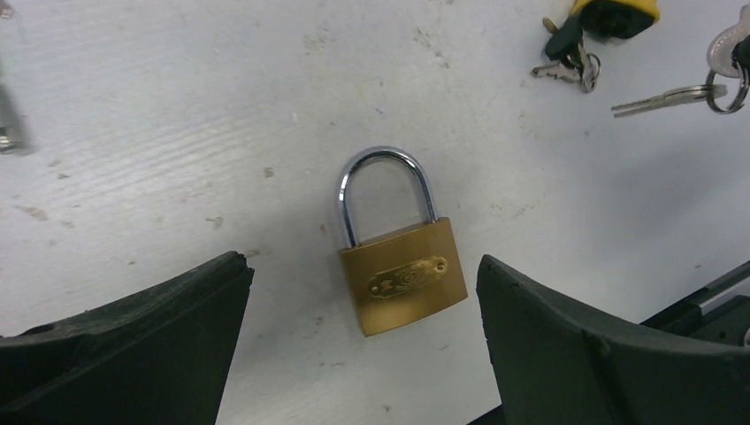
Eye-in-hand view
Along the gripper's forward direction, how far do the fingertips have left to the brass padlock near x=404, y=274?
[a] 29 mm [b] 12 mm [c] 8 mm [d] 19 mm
[a] 29 mm
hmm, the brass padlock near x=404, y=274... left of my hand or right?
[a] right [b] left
[a] right
